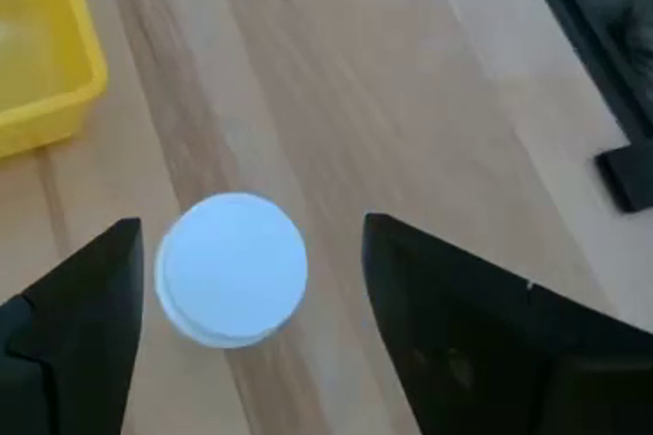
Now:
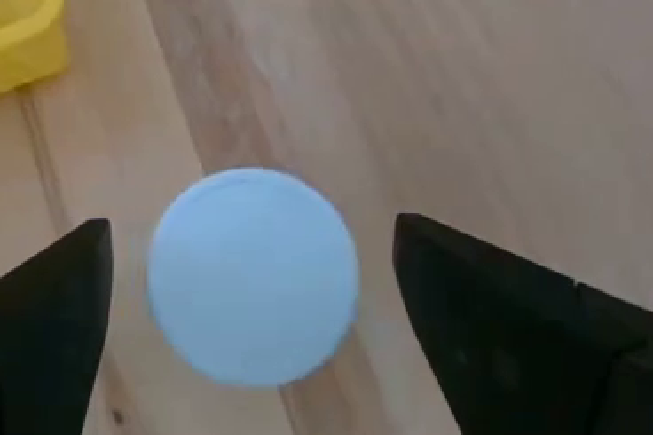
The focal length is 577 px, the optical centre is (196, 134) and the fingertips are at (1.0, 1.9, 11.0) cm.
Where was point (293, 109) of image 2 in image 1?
[252, 174]
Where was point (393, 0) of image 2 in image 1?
[326, 100]
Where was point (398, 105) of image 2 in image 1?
[330, 176]
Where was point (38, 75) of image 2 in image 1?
[56, 138]
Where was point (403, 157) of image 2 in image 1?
[333, 214]
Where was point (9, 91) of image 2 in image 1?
[30, 150]
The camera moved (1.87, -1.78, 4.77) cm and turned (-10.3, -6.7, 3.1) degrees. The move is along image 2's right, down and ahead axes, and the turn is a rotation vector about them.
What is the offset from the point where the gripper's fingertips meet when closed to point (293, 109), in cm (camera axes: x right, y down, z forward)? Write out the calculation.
In image 1: (252, 174)
Lens distortion: small
With the camera's turn undone = (252, 174) rotated by (10.3, 6.7, -3.1) degrees = (321, 65)
Shift in y = 65 - 109 = -44 px
Pixels from centre = 65 - 134 = -69 px
Depth = (focal length × move down - pixels from centre × move ahead) / shift = (577 × (-1.78) - (-69) × 4.77) / (-44) = (-1027.06 - (-329.13)) / (-44) = -697.93 / (-44) = 15.9 cm
Right of the camera = (x - centre x) × depth / focal length = (293 - 196) × 15.9 / 577 = 2.7 cm
Down from the camera = (y - centre y) × depth / focal length = (109 - 134) × 15.9 / 577 = -0.7 cm
From the fingertips = (right, down, depth) - fingertips = (2.7, -0.7, 15.9) - (1.0, 1.9, 11.0) = (1.7, -2.6, 4.9) cm
Would the fingertips close on that exact spot? no
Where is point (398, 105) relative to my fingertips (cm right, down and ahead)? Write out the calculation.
In image 1: (330, 176)
Lens distortion: small
With the camera's turn undone = (330, 176) rotated by (10.3, 6.7, -3.1) degrees = (404, 62)
Shift in y = 62 - 105 = -43 px
Pixels from centre = 62 - 134 = -72 px
Depth = (focal length × move down - pixels from centre × move ahead) / shift = (577 × (-1.78) - (-72) × 4.77) / (-43) = (-1027.06 - (-343.44)) / (-43) = -683.62 / (-43) = 15.9 cm
Right of the camera = (x - centre x) × depth / focal length = (398 - 196) × 15.9 / 577 = 5.6 cm
Down from the camera = (y - centre y) × depth / focal length = (105 - 134) × 15.9 / 577 = -0.8 cm
From the fingertips = (right, down, depth) - fingertips = (5.6, -0.8, 15.9) - (1.0, 1.9, 11.0) = (4.6, -2.7, 4.9) cm
Would the fingertips close on that exact spot? no
